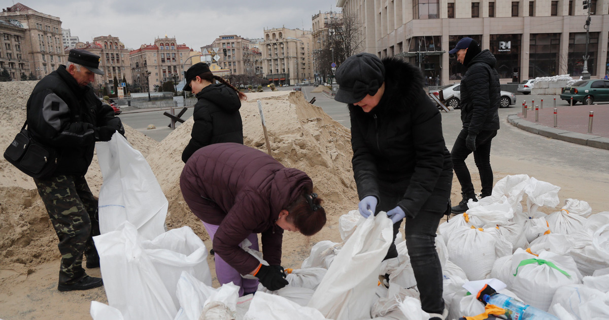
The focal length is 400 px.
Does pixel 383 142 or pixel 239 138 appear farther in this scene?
pixel 239 138

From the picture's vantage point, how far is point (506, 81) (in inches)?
1481

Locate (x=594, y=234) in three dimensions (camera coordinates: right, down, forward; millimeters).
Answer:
(1803, 462, 2471)

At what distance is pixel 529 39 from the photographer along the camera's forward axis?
3656 centimetres

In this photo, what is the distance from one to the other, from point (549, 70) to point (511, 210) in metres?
41.5

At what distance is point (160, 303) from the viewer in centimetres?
198

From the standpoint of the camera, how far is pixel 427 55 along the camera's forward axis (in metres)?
35.9

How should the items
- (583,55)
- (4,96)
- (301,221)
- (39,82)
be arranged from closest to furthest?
(301,221)
(39,82)
(4,96)
(583,55)

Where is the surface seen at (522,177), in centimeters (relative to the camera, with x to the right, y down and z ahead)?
(188, 15, 343)

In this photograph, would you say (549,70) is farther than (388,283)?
Yes

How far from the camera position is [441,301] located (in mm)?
2078

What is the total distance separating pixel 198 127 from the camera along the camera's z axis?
10.4 ft

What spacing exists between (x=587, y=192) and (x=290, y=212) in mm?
4309

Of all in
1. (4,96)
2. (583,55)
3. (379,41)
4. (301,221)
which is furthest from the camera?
(379,41)

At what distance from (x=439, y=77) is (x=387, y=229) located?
38285mm

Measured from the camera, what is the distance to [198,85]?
3.31 m

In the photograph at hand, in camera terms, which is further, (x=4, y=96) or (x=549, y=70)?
(x=549, y=70)

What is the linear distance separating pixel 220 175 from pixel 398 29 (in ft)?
135

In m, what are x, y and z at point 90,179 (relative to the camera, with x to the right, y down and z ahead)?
(-2.48, 0.23, 4.60)

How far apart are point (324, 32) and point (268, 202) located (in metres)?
72.6

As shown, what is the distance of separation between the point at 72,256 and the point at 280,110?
3.37 meters

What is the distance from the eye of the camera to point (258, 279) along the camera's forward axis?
2.35m

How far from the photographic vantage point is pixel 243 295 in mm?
2492
